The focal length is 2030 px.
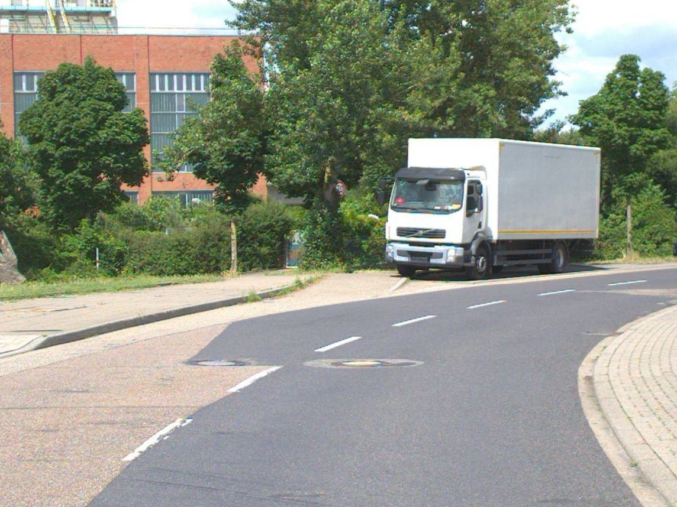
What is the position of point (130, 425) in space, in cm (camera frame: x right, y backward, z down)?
(-166, -1614, 136)

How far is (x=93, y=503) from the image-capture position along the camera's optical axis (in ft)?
38.0

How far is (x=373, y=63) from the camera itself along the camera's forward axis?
51.7 m

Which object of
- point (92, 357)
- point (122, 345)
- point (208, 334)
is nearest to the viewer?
point (92, 357)

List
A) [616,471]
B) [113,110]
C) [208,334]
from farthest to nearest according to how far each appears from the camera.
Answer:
[113,110]
[208,334]
[616,471]

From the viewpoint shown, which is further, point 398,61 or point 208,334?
point 398,61

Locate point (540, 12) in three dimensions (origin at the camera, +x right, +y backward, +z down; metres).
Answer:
(5.61, -56.39, -6.67)

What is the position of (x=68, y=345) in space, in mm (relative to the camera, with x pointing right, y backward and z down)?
(-3508, -26382, 1198)

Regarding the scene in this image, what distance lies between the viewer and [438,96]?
173 ft

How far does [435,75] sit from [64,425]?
37536mm

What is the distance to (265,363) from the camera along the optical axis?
76.4 ft

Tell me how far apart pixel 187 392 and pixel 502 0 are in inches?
1515

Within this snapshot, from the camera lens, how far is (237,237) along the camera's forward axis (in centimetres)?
7925

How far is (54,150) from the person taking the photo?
6980cm

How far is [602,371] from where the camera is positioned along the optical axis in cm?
2249

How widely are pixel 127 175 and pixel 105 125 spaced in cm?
272

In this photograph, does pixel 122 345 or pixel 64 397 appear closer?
pixel 64 397

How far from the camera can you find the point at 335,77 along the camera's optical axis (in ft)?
171

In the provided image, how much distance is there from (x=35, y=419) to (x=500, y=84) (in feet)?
137

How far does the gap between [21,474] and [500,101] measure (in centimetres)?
4497

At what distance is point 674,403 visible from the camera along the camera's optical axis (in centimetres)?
1785

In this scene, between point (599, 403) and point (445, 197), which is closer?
point (599, 403)

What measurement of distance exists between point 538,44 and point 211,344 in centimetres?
3258
